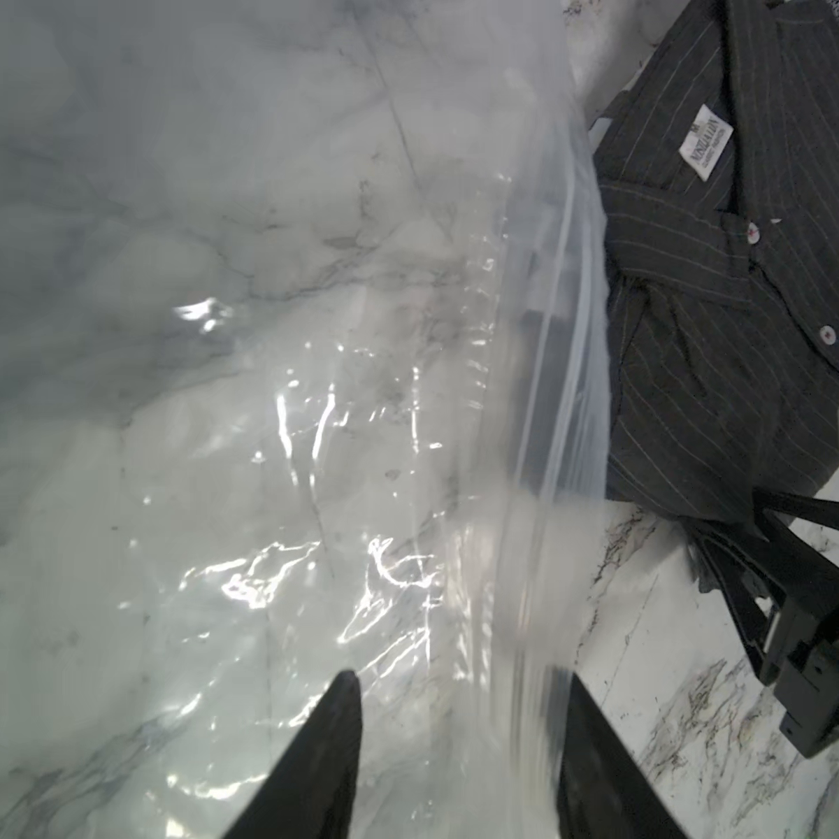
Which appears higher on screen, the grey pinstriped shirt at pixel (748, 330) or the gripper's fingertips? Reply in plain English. The grey pinstriped shirt at pixel (748, 330) is higher in the picture.
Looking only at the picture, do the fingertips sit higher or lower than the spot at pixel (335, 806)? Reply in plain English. In the picture, the fingertips appear higher than the spot at pixel (335, 806).
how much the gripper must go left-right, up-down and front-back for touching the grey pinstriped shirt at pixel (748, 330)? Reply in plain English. 6.6 in right, 0.6 in up and 7.6 in forward, gripper frame.
